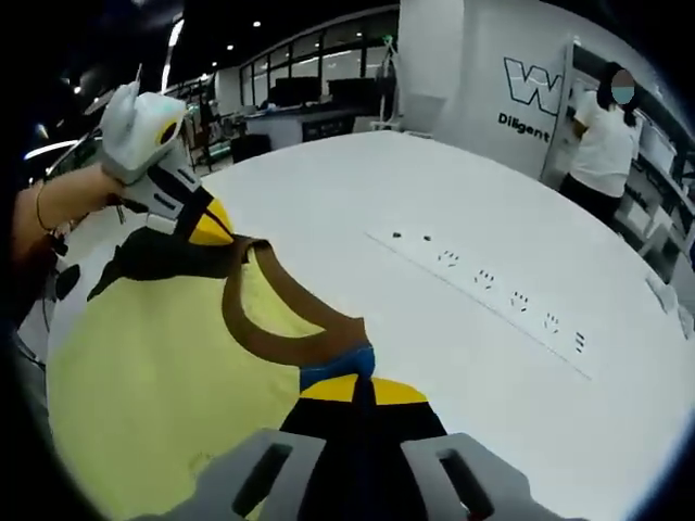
Query: From where the camera is, is point (288, 210) the more distant one compared to point (307, 335)?
Result: yes
Query: From the camera's point of view, is point (302, 128) or the curved brown ribbed collar at (261, 326) farther away? Reply in plain English.
Result: Looking at the curved brown ribbed collar at (261, 326) and point (302, 128), the one further back is point (302, 128).
Query: distance from camera to point (260, 388)? (in centimetres) Reply in plain English.
Result: The estimated depth of point (260, 388) from the camera is 12 centimetres.
